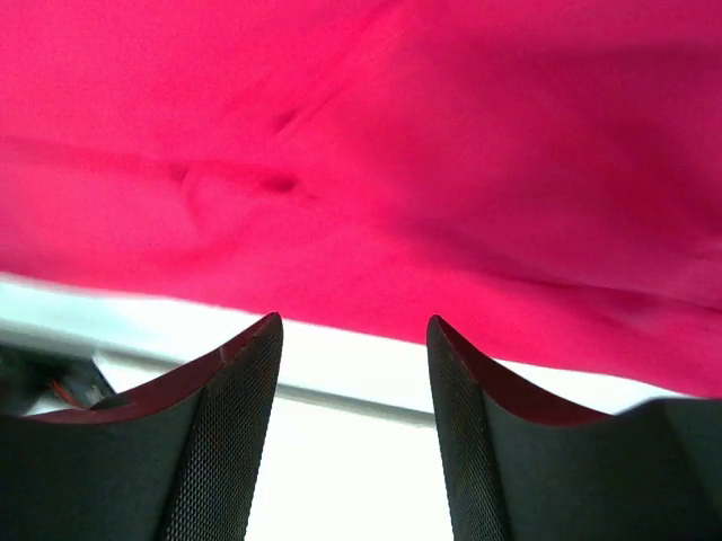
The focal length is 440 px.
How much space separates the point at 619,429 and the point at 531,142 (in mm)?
143

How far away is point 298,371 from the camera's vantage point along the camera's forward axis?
312 millimetres

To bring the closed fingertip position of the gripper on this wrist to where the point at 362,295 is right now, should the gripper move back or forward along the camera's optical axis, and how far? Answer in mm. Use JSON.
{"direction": "forward", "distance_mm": 91}

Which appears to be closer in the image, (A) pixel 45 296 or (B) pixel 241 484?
(B) pixel 241 484

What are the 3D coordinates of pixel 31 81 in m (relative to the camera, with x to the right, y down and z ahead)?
(-0.157, -0.086, 0.202)

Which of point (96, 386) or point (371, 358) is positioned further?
point (96, 386)

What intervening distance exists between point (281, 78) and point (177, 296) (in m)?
0.168

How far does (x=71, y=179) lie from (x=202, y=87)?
115 mm

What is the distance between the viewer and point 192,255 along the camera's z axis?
0.255 m

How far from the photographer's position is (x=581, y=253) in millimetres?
187

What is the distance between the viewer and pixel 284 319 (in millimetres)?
281

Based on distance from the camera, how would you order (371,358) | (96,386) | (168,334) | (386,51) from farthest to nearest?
1. (96,386)
2. (168,334)
3. (371,358)
4. (386,51)

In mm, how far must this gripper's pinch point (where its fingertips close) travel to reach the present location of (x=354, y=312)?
100

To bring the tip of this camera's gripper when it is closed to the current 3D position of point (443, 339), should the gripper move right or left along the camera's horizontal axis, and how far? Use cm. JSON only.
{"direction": "right", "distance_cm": 2.5}

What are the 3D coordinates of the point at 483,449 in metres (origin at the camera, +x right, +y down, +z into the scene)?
(0.019, 0.031, 0.074)

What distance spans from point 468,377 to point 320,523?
0.464m

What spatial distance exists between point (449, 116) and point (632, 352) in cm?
14.5

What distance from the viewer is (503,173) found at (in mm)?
173

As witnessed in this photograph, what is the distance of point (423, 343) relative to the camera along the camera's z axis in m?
0.248

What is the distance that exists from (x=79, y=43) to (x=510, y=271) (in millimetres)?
211

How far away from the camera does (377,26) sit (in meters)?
0.154

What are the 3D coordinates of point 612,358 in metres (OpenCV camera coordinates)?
(0.119, 0.046, 0.218)

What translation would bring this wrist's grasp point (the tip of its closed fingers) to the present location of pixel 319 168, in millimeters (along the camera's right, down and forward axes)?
(-17, -62, 46)

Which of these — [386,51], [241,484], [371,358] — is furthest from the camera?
[371,358]

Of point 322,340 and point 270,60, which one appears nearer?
point 270,60

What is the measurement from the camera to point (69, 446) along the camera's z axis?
0.046 meters

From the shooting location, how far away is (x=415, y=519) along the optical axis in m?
0.402
